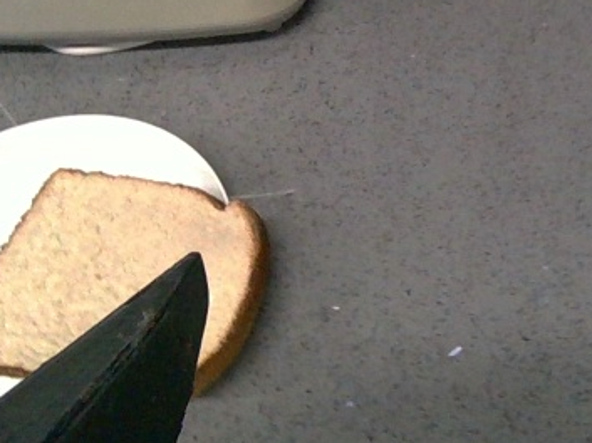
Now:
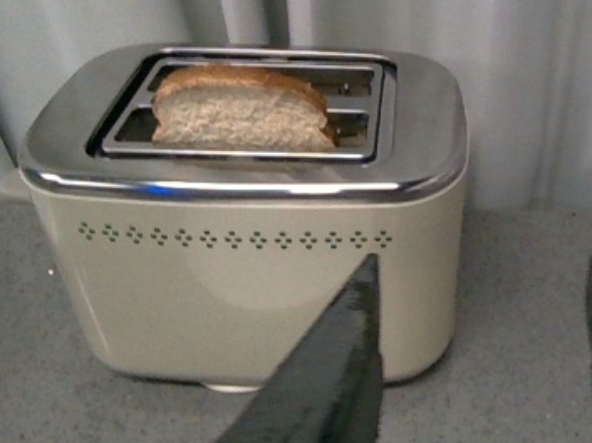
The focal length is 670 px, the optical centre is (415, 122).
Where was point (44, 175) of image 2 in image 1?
out of view
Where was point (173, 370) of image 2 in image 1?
[12, 30]
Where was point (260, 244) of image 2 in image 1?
out of view
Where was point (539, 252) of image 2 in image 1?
out of view
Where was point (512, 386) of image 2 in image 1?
[378, 33]
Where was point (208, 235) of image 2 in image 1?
out of view
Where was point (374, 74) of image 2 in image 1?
out of view
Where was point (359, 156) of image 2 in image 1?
out of view
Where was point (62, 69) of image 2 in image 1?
out of view
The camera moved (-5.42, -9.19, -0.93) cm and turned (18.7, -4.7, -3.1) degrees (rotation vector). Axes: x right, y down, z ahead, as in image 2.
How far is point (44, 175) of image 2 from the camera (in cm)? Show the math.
Match in image 1: out of view, so can't triangulate
Depth by eye ~ 34.5 cm
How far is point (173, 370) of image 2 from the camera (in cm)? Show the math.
Match in image 1: (12, 30)
Lens distortion: small
Corrected for the turn = (12, 30) rotated by (-18.7, 4.7, 3.1) degrees = (82, 230)
Disparity in y = 230 - 370 = -140 px
Pixels from centre = 230 - 122 = 108 px
Depth = (focal length * move down - pixels from centre * move ahead) / disparity = (670 * (-9.19) - 108 * (-0.93)) / (-140) = (-6157.3 - (-100.44)) / (-140) = -6056.86 / (-140) = 43.3 cm
